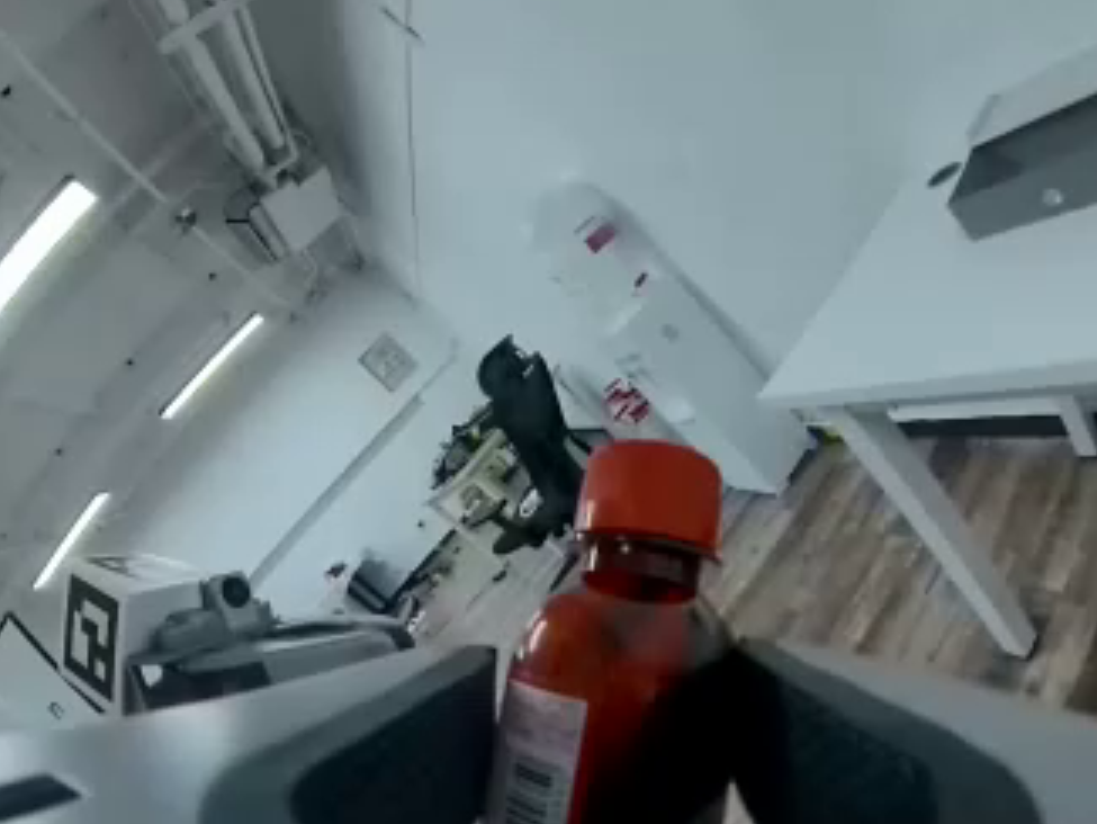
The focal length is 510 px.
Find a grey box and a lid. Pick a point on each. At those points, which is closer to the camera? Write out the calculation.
Grey box: at (1037, 163), depth ≈ 38.4 cm
Lid: at (639, 487), depth ≈ 9.7 cm
Depths: 9.7 < 38.4
Closer to the camera: lid
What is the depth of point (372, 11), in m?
1.396
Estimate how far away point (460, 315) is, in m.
3.621
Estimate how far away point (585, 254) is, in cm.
150.9
